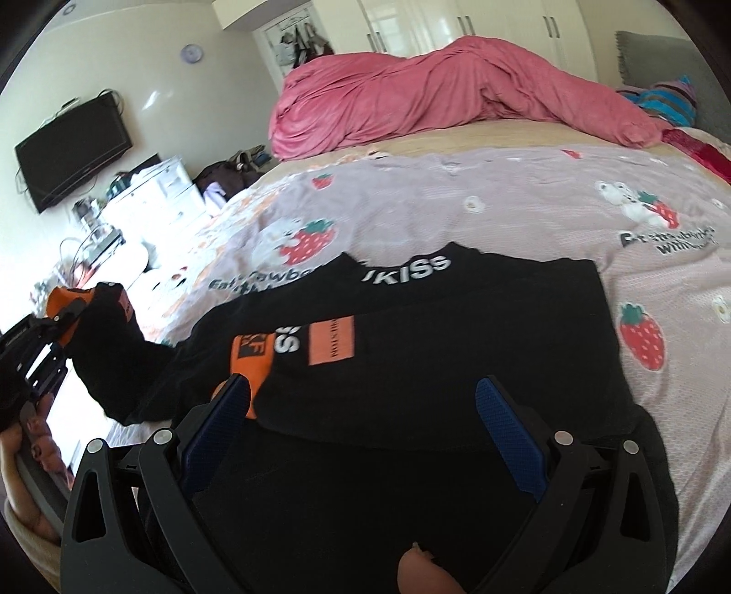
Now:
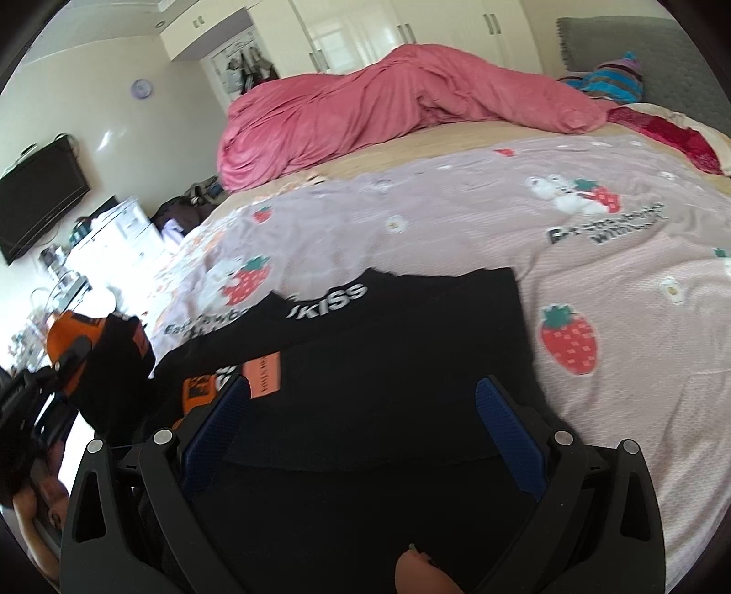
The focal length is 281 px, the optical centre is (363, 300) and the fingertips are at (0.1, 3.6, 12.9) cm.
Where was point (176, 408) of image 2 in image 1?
[222, 367]
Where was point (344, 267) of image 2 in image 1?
[421, 238]
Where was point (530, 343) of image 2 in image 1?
[615, 333]
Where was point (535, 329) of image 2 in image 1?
[615, 322]
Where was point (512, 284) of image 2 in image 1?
[596, 276]
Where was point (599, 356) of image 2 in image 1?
[666, 356]
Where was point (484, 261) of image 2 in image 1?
[564, 252]
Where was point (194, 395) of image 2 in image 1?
[245, 354]
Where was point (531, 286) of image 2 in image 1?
[608, 282]
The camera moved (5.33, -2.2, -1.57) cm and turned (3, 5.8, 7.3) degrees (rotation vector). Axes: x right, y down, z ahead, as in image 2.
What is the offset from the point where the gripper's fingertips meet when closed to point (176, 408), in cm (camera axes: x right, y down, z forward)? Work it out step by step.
In image 1: (222, 367)
Lens distortion: too large to triangulate
Depth ≈ 24.8 cm
Right of the camera ≈ -21.1 cm
Down from the camera ≈ 12.2 cm
Offset = (right, down, depth) - fingertips = (-21.1, 12.2, 24.8) - (0.1, 3.6, 12.9) = (-21.2, 8.6, 11.9) cm
Would closing now pinch that exact spot? no
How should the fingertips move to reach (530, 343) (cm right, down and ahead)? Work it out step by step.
In image 1: (615, 333)
Lens distortion: too large to triangulate
Depth ≈ 18.1 cm
Right of the camera ≈ 12.4 cm
Down from the camera ≈ 3.2 cm
Offset = (right, down, depth) - fingertips = (12.4, 3.2, 18.1) - (0.1, 3.6, 12.9) = (12.3, -0.4, 5.2) cm
Would closing now pinch that exact spot? no
